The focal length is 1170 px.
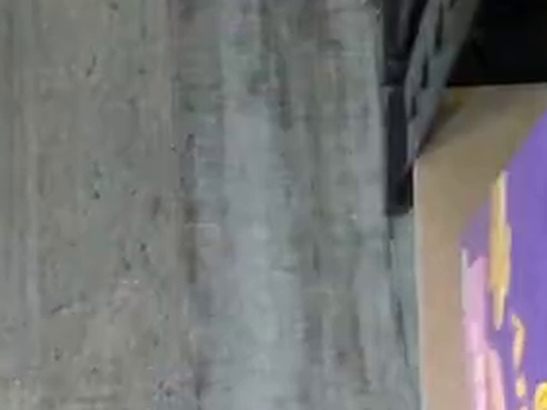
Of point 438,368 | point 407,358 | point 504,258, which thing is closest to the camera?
point 504,258

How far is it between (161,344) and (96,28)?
0.438ft

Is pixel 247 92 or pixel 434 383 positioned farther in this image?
pixel 247 92

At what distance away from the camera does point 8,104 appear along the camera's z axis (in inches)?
19.38

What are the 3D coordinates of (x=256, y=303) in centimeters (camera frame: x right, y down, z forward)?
(-0.7, 4.0, 47.6)

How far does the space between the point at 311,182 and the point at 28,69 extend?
125 millimetres

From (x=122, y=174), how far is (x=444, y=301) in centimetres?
15.4

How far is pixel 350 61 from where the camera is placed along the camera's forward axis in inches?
19.48

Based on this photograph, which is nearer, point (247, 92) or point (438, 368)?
point (438, 368)

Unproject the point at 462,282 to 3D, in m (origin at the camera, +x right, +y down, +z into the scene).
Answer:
(0.065, 0.026, 0.399)

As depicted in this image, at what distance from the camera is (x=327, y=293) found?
47.6cm

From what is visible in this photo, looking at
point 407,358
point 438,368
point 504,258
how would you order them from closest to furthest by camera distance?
1. point 504,258
2. point 438,368
3. point 407,358

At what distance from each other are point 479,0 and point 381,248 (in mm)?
234

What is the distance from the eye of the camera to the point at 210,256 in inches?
18.88

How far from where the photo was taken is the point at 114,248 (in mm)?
480

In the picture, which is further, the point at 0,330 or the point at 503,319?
the point at 0,330

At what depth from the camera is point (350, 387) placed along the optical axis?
0.469m

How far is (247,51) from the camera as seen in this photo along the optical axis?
49.6 cm

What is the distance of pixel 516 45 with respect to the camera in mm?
380

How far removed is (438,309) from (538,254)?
0.558 feet

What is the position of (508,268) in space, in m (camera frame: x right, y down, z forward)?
(0.055, 0.015, 0.271)

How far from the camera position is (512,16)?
36.0 cm

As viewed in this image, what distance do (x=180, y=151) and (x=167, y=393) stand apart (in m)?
0.099
